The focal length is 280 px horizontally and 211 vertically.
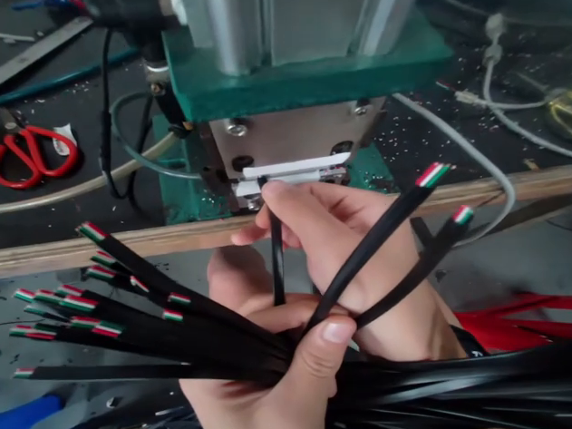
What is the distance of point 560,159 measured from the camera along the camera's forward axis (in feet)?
0.919

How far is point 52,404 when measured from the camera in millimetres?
662

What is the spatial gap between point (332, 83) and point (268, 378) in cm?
15.4

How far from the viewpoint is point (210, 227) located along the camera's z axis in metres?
0.204

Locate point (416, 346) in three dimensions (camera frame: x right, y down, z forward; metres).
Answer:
(0.060, 0.081, 0.127)

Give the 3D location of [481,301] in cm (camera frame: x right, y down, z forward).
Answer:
(62.8, 37.4, 92.4)

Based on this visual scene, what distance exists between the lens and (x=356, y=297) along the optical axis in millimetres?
124

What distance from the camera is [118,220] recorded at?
0.735 feet

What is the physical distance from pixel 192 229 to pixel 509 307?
92.9cm

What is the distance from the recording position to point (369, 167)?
244 mm

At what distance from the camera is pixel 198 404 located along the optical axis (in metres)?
0.116

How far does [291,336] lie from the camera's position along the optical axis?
0.409 ft

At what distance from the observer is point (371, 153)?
25.3 centimetres

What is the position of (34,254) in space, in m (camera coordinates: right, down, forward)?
(-0.179, 0.037, 0.186)

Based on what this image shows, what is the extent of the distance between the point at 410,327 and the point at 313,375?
0.052 m
